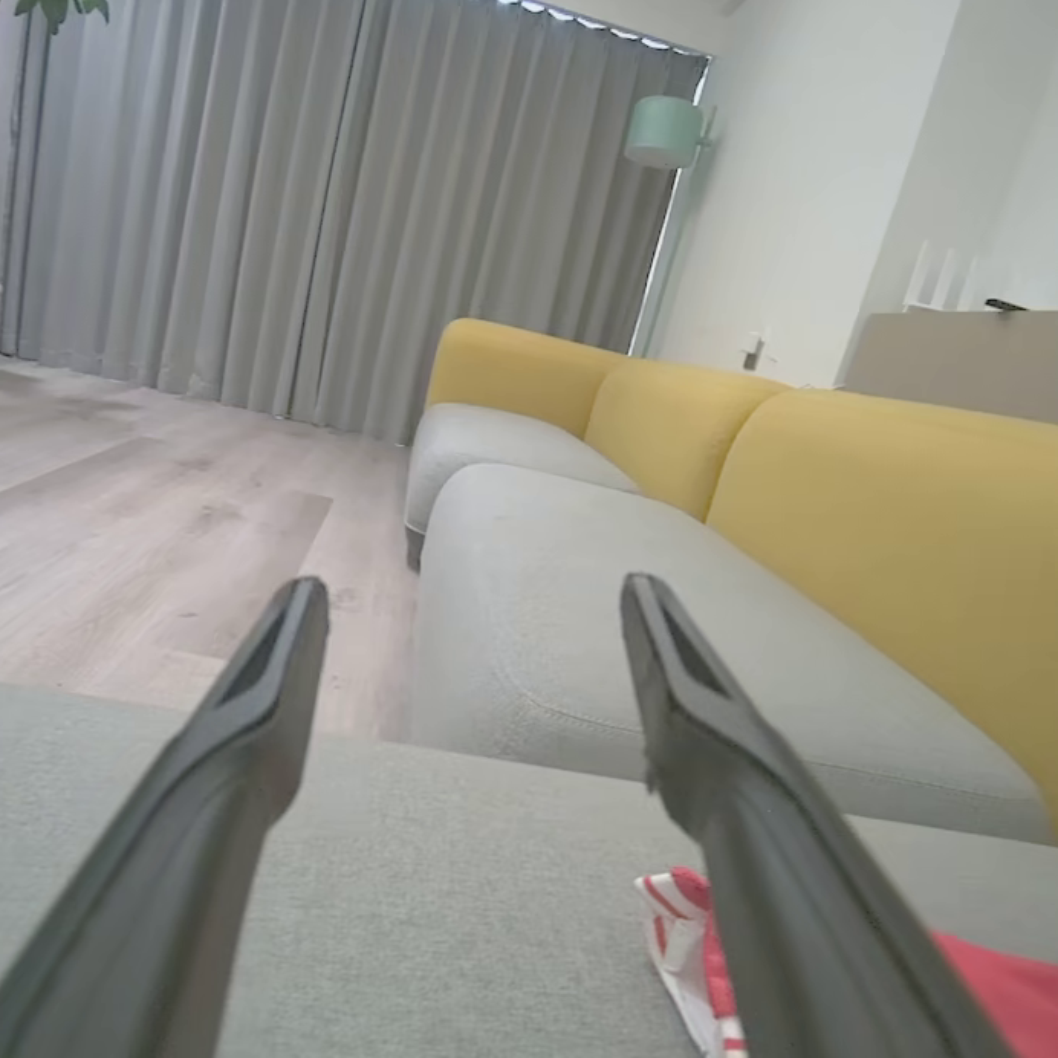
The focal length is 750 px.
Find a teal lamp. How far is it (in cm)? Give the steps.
Pixel: (668, 123)
Endpoints: (631, 125), (706, 140)
Size in the image = √((706 − 631)² + (140 − 125)²) = 76 px
True size ≈ 30.2 cm
Depth = focal length × true size ÷ size in the image = 750 × 30.2 ÷ 76 = 298.0 cm
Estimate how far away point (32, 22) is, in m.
3.14
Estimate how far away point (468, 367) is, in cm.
286.1
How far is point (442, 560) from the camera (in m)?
1.14
